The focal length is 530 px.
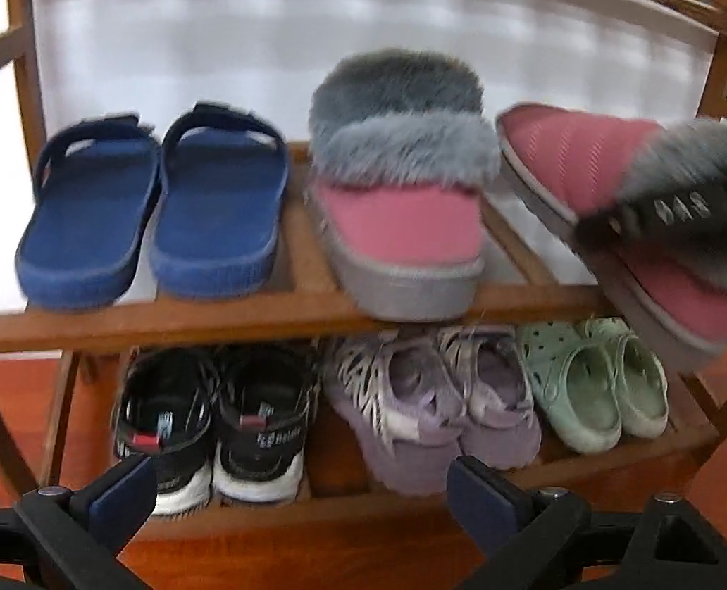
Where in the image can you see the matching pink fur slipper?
[611, 181]

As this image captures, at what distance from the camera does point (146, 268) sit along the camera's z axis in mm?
248

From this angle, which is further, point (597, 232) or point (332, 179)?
point (332, 179)

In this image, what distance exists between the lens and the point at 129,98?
1.236ft

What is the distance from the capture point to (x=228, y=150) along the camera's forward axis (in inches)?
13.75

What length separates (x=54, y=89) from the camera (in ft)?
1.152

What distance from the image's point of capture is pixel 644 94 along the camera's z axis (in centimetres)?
47.3

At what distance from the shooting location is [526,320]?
280mm

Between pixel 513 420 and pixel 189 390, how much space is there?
0.252 meters

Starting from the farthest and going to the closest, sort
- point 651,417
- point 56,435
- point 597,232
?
point 651,417 → point 56,435 → point 597,232

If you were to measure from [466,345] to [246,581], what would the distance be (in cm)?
26.5

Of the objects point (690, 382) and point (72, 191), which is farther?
point (690, 382)

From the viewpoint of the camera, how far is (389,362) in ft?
1.338

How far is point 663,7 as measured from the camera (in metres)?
0.414

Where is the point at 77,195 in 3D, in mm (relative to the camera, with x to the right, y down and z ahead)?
(-167, -62, 278)

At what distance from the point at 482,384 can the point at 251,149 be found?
256 millimetres

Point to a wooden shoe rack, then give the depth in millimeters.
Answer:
[168,322], 227 millimeters

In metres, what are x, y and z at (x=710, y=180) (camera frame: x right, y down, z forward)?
(0.138, -0.047, 0.174)

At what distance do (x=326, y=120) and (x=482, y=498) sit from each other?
0.211 m
